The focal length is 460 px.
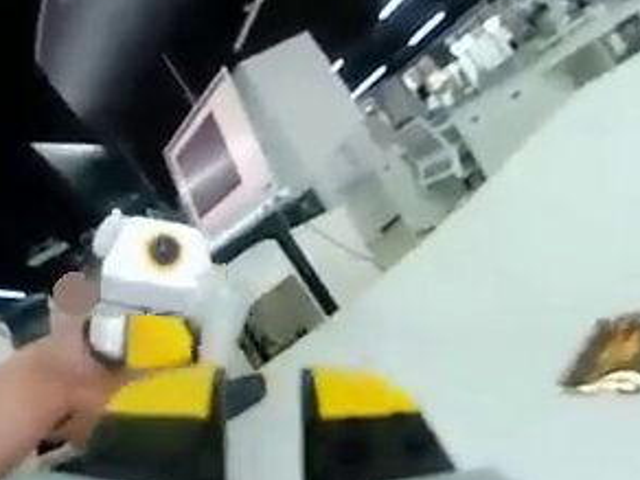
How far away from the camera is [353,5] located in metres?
4.443

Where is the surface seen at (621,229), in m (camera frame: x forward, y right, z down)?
(0.316, 0.245, 0.001)

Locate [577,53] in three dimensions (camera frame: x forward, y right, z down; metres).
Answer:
(2.311, 1.606, -1.040)

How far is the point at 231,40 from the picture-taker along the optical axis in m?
4.018

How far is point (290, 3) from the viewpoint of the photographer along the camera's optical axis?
3.913 meters

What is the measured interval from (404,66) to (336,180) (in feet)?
5.802

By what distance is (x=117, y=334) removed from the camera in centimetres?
21.7

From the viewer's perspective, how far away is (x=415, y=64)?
15.949 ft

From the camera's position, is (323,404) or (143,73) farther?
(143,73)

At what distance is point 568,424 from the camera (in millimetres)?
192

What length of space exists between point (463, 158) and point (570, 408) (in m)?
3.127

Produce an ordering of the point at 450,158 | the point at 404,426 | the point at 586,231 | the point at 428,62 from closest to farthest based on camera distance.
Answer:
1. the point at 404,426
2. the point at 586,231
3. the point at 450,158
4. the point at 428,62

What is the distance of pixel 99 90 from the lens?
87.9cm

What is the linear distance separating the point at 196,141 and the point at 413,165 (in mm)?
2858

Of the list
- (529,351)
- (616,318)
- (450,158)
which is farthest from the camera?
(450,158)

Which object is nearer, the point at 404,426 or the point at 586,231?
the point at 404,426

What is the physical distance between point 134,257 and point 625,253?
345 mm

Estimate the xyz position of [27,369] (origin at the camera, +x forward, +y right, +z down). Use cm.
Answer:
(32.1, -23.9, 12.0)

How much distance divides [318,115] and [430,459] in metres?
4.411

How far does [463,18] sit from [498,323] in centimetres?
496.0

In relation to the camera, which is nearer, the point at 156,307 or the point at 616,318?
the point at 616,318

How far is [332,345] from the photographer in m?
0.528

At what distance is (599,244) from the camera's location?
0.326 m
